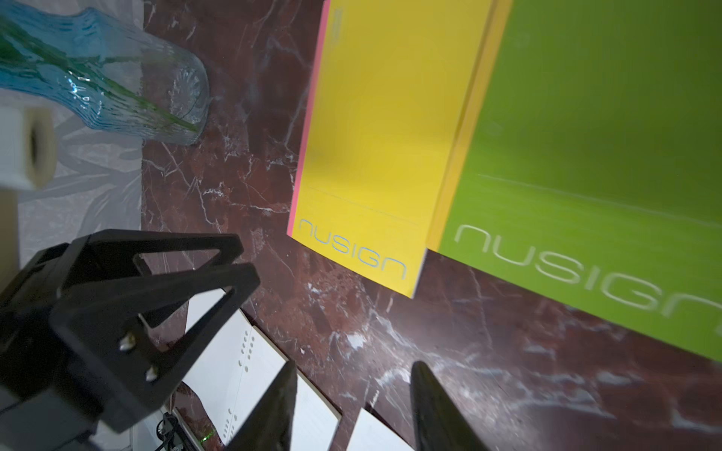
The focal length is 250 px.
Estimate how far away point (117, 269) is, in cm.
15.4
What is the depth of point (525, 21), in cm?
14.8
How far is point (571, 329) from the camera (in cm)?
15.2
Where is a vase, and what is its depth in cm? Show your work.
Location: (84, 60)
Edges: (78, 115), (120, 22)
Size in the image = √((120 − 78)² + (115 − 22)²) = 102 px
True size ≈ 10.8 cm
Depth = focal length × true size ÷ size in the image = 250 × 10.8 ÷ 102 = 26.5 cm
